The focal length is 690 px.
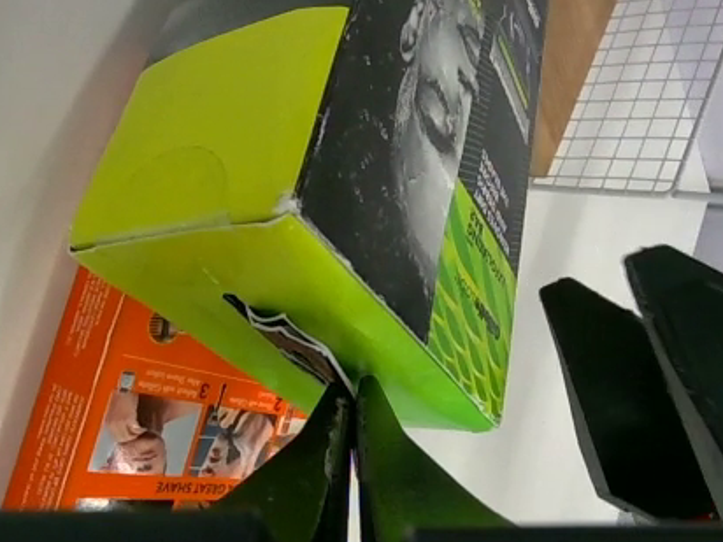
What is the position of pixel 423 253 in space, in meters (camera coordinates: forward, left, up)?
(0.135, -0.012, 0.003)

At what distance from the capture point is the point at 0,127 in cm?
16.2

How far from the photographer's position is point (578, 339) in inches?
9.62

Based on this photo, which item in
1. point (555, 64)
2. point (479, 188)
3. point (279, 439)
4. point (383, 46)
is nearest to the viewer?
point (383, 46)

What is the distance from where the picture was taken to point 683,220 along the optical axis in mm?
690

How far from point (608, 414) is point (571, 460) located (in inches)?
12.67

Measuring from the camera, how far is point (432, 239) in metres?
0.14

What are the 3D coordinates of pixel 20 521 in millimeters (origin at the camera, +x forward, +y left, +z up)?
(33, 17, -12)

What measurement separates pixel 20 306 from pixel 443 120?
11.4 cm

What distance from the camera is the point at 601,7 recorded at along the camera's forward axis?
406 mm

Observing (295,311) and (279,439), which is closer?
(295,311)

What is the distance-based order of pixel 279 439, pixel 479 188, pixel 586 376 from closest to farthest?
pixel 479 188, pixel 279 439, pixel 586 376

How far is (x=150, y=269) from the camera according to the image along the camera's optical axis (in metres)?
0.12

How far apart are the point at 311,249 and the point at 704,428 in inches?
4.70

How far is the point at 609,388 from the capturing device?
0.783 ft

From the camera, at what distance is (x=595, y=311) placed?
0.809ft

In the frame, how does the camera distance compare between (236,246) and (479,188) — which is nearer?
(236,246)

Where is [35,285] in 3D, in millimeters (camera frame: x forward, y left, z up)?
(174, 83, -4)

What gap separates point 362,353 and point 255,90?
5.3 cm

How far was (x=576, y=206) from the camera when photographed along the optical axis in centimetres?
45.8

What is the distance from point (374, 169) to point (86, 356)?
94 millimetres

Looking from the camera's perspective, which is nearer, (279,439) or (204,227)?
(204,227)

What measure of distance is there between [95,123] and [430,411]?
0.11 metres
